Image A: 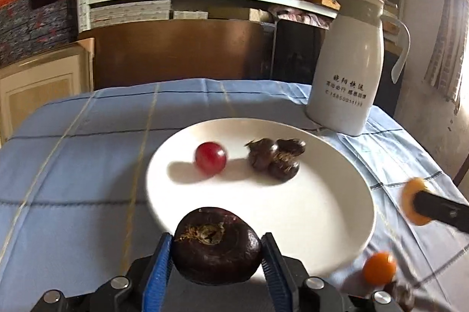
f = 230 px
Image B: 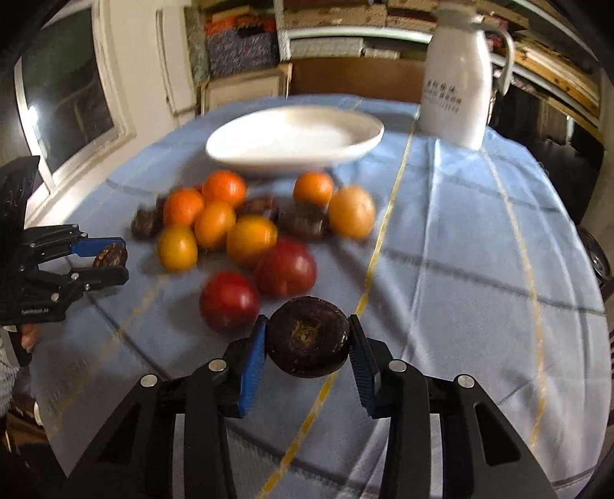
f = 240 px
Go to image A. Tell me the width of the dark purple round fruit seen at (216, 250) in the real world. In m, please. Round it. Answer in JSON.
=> {"result_m": 0.04}
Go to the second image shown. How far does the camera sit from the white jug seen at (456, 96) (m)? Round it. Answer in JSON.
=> {"result_m": 0.27}
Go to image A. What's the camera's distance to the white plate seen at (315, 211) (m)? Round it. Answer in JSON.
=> {"result_m": 0.25}
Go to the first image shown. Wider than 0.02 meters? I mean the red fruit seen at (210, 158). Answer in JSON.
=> {"result": true}
